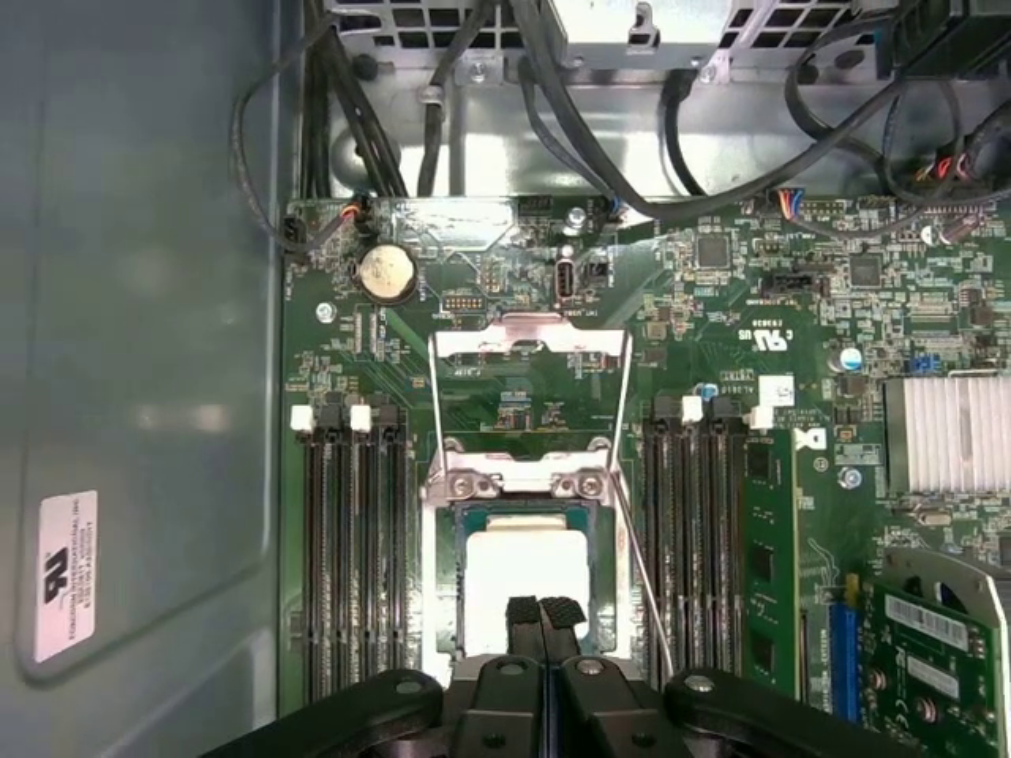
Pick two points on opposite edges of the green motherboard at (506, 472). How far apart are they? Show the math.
Real span ≈ 22.7 cm
Opposite edges: (281, 470), (892, 477)
Span in pixels = sqrt((892 - 281)^2 + (477 - 470)^2) = 611 px
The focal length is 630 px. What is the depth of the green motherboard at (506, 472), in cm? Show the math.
Distance = focal length * real span / span in pixels = 630 * 22.7 / 611 = 23.4 cm
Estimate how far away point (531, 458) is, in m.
0.231
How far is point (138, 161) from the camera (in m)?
0.145
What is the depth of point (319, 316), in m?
0.233
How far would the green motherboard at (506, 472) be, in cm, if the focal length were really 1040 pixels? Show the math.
Distance = focal length * real span / span in pixels = 1040 * 22.7 / 611 = 38.6 cm
